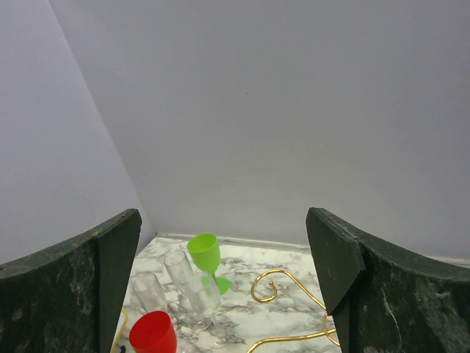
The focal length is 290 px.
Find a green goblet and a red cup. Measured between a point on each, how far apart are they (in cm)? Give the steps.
Green goblet: at (203, 246), depth ≈ 80.0 cm
Red cup: at (152, 334), depth ≈ 55.7 cm
Offset in the image plane ≈ 13.5 cm
Depth offset = 80.0 - 55.7 = 24.3 cm
Total distance = sqrt(offset in the image plane^2 + depth offset^2) = sqrt(13.5^2 + 24.3^2) = 27.8 cm
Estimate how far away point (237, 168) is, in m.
0.891
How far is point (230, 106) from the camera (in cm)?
80.1
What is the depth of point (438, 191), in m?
0.685
